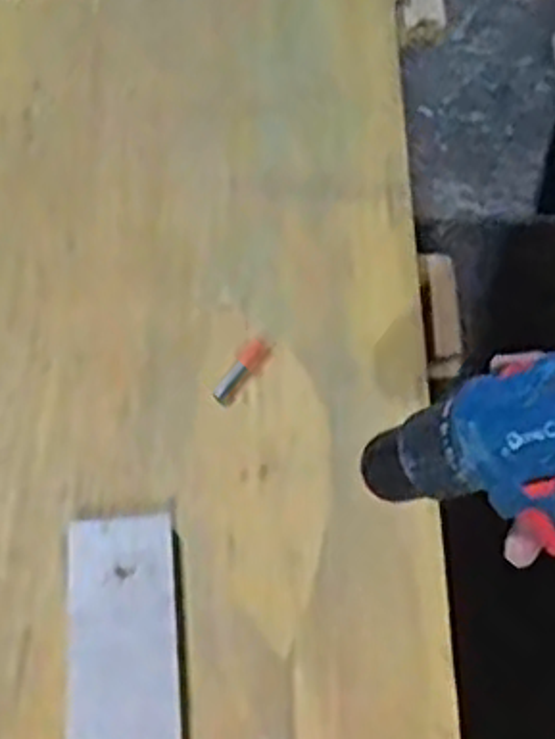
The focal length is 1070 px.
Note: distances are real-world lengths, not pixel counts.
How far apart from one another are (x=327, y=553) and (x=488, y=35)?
1.74 metres

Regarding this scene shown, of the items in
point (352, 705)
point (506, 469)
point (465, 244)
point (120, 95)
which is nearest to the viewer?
point (506, 469)

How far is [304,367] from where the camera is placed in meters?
0.73

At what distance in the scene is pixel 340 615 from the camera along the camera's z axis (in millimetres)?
635

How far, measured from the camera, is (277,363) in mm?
731

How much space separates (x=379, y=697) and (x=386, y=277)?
30.2cm

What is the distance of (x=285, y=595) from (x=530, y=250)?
127.0cm

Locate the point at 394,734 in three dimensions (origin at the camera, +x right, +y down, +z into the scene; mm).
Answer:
(65, 202, 598)

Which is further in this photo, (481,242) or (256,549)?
(481,242)

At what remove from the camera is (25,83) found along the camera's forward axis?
2.892 feet

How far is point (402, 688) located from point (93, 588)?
0.19m

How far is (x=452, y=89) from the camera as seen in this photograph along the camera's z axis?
78.59 inches

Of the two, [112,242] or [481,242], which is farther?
[481,242]

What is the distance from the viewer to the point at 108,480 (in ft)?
2.23

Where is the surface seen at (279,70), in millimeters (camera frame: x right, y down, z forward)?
(2, -251, 890)

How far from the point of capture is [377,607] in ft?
2.09

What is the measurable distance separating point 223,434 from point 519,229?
1178 mm

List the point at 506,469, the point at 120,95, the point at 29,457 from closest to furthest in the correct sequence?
the point at 506,469 < the point at 29,457 < the point at 120,95

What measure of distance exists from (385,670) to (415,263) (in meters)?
0.31

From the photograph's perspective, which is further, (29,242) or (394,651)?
(29,242)

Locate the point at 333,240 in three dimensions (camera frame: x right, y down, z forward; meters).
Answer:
(0.042, -0.096, 0.790)

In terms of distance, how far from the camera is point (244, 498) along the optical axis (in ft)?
2.20

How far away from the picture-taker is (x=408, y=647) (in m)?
0.62
